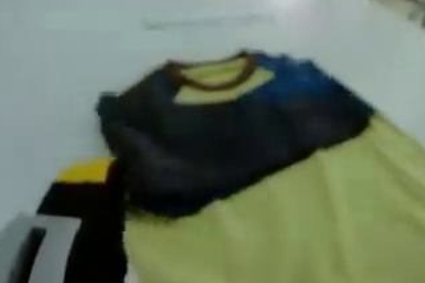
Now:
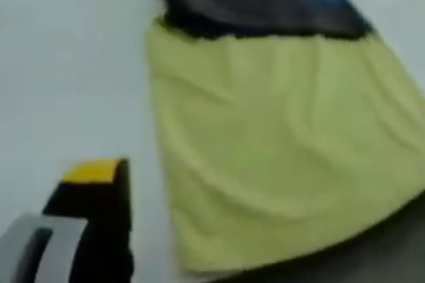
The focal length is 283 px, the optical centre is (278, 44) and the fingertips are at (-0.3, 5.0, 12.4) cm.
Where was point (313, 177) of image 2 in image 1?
out of view
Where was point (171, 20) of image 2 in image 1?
[136, 203]
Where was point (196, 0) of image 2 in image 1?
[163, 172]
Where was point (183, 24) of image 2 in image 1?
[153, 206]
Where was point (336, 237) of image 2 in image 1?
out of view
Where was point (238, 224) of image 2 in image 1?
out of view
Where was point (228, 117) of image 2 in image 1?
out of view
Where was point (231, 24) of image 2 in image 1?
[212, 187]
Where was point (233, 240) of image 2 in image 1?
out of view
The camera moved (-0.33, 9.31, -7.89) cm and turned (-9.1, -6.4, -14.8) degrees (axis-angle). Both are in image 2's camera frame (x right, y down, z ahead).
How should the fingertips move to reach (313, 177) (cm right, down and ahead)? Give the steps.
Match in image 1: out of view, so can't triangulate
Depth ≈ 22.7 cm
Right of the camera ≈ 3.0 cm
Down from the camera ≈ 11.8 cm
From the fingertips = (right, down, depth) − fingertips = (3.0, 11.8, 22.7) − (-0.3, 5.0, 12.4) = (3.3, 6.8, 10.3) cm
If I closed now, would that point be between the fingertips? no
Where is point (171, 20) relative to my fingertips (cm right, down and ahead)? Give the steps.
Match in image 1: (136, 203)
Lens distortion: too large to triangulate
Depth ≈ 29.4 cm
Right of the camera ≈ -11.8 cm
Down from the camera ≈ -2.6 cm
From the fingertips = (right, down, depth) − fingertips = (-11.8, -2.6, 29.4) − (-0.3, 5.0, 12.4) = (-11.5, -7.6, 17.0) cm
If I closed now, would that point be between the fingertips? no
